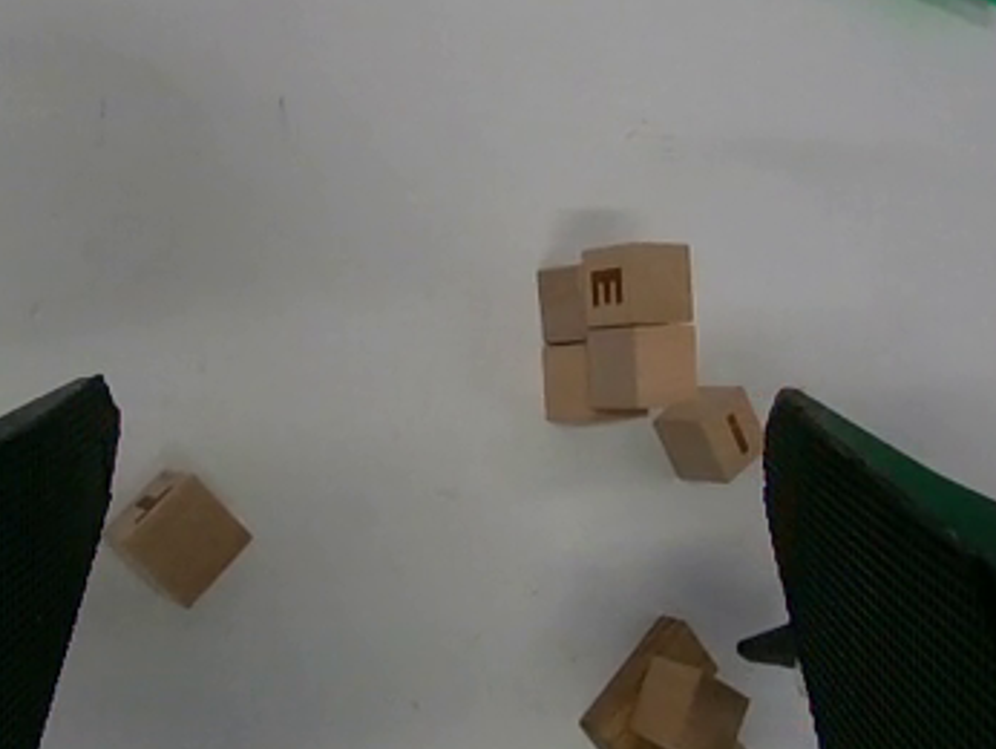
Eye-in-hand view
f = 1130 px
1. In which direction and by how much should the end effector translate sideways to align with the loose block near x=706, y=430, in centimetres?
right 9.8 centimetres
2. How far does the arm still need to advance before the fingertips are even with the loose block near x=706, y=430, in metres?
~0.162 metres
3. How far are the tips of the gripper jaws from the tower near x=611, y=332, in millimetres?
~273 millimetres
